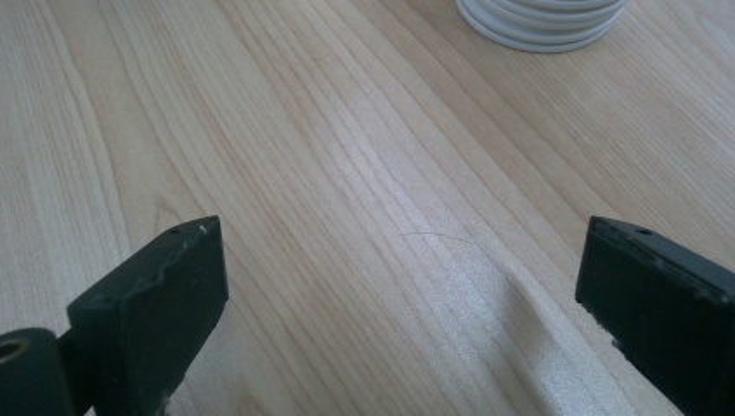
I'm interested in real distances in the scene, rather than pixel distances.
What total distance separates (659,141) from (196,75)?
18.4 cm

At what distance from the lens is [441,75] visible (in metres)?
0.15

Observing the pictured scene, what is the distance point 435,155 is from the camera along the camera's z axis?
0.14 m

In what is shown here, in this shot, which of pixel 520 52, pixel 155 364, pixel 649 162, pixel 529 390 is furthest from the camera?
pixel 520 52

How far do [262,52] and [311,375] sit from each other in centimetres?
13.0

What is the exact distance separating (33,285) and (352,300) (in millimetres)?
104

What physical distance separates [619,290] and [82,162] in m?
0.17

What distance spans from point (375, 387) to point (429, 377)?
16mm

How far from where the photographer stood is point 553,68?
15.4cm

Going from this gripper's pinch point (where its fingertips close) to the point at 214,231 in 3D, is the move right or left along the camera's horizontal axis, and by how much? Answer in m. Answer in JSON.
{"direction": "left", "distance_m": 0.043}

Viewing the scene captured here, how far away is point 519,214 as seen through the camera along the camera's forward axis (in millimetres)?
129

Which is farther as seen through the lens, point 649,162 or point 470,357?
point 649,162

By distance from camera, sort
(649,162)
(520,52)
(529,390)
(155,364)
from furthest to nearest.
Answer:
(520,52) → (649,162) → (529,390) → (155,364)

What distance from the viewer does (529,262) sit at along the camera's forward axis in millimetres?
122

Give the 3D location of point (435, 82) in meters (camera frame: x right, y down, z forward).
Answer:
(0.028, -0.051, 0.153)

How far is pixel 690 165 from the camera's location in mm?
135

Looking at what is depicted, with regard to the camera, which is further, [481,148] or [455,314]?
[481,148]

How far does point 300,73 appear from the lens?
6.14 inches

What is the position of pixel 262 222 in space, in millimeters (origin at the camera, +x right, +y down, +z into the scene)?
(-36, 5, 129)

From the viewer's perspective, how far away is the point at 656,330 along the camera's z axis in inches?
2.77

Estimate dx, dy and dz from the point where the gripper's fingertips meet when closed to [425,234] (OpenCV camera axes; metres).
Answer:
(0.011, 0.003, 0.014)

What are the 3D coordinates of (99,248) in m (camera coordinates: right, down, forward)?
(-0.090, 0.014, 0.127)

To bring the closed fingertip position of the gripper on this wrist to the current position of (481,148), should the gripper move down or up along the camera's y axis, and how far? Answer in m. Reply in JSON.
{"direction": "up", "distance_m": 0.029}

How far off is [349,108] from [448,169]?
0.05 meters

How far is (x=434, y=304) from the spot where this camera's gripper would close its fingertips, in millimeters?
27

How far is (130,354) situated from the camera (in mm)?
58
